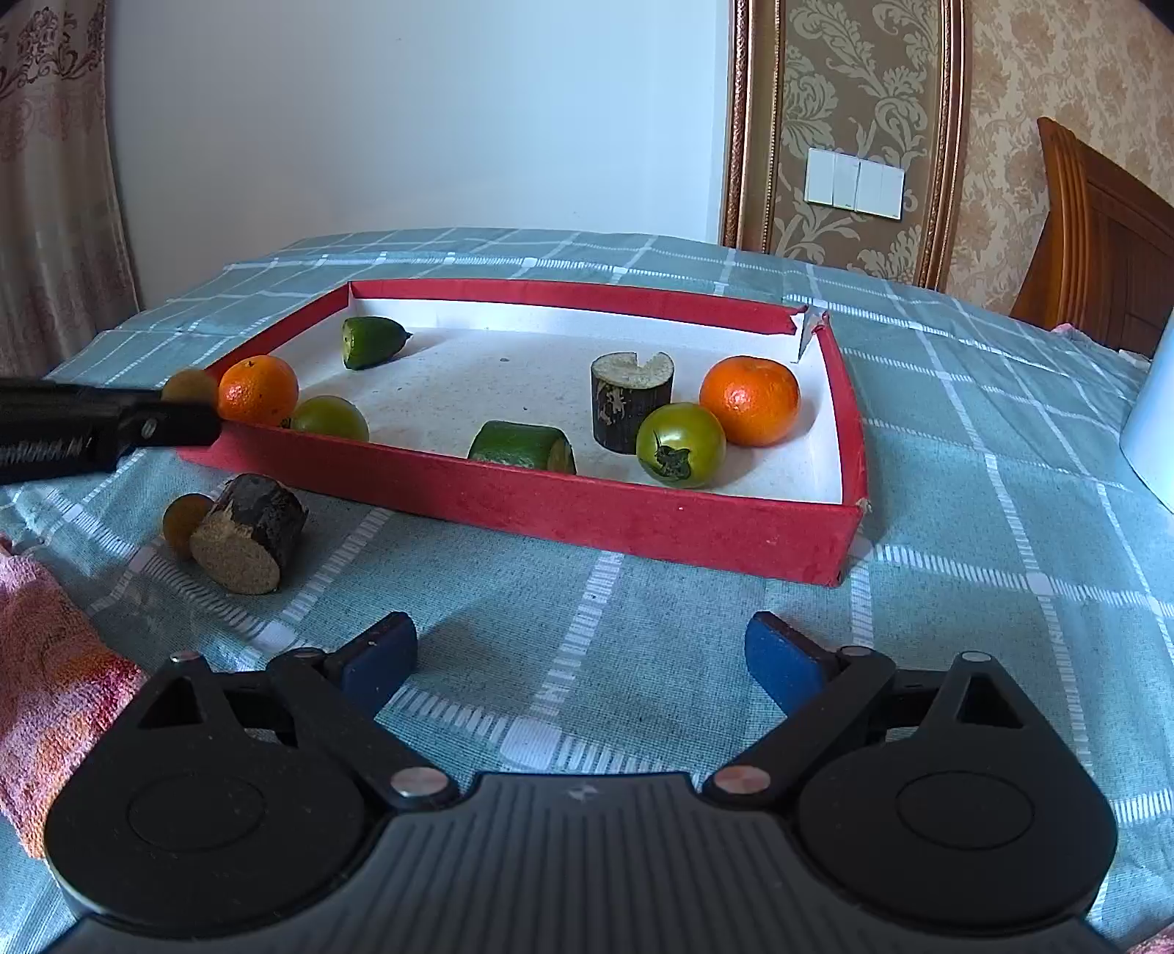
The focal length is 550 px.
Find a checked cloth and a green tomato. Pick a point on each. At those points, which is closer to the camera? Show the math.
Checked cloth: pixel (991, 477), depth: about 22.7 cm
Green tomato: pixel (681, 444), depth: about 19.6 cm
Comparison: 19.6 < 22.7
Closer: green tomato
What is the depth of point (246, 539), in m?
0.150
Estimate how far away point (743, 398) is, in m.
0.222
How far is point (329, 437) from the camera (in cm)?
18.6
